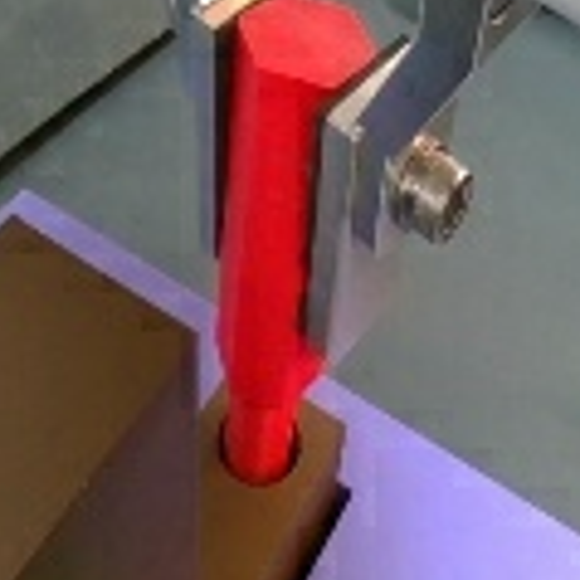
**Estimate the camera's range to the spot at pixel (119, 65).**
0.402 meters

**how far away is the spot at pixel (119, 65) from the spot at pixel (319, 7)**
0.284 meters

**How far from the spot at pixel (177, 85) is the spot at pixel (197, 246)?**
0.102 meters

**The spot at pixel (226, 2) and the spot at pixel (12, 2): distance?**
0.262 meters

